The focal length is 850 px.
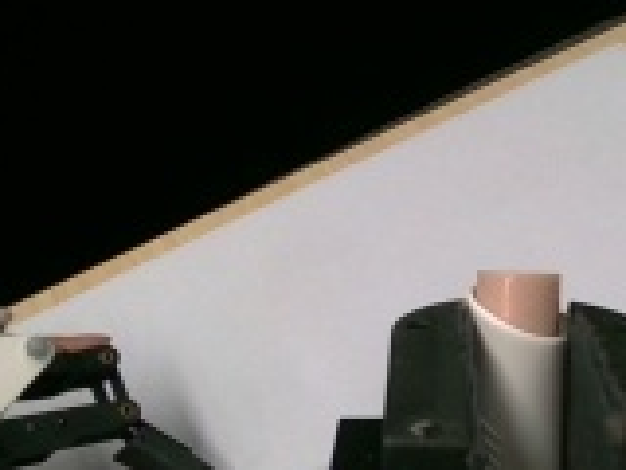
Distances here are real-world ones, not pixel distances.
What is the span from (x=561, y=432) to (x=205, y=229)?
37.1cm

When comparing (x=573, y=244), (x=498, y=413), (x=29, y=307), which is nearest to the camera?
(x=498, y=413)

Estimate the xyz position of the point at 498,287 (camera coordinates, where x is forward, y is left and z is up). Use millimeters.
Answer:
(102, -23, -6)

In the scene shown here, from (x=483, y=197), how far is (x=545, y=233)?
0.042 metres

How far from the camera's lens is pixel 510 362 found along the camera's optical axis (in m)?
0.097

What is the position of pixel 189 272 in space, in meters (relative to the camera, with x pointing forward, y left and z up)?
(0.436, 0.060, -0.019)

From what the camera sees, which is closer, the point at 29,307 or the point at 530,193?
the point at 530,193

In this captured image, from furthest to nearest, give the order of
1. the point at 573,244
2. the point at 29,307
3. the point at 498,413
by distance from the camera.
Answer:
the point at 29,307, the point at 573,244, the point at 498,413

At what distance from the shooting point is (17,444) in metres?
0.299

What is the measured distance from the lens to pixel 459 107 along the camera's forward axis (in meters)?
0.484

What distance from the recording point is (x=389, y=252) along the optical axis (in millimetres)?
409

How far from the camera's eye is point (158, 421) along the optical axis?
36.9 centimetres

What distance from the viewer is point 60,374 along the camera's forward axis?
1.052 ft

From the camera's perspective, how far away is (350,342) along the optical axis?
0.373m

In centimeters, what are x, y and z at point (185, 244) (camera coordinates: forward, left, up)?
(45.4, 6.4, -0.6)

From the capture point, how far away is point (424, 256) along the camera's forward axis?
40.1cm

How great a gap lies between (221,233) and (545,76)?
0.203 metres

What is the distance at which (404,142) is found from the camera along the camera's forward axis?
0.470 m

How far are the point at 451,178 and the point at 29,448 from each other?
0.240m

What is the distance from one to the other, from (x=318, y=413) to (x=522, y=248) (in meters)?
0.123

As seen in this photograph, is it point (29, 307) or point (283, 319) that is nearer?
point (283, 319)

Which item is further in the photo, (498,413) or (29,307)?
(29,307)

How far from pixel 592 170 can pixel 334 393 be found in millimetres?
175
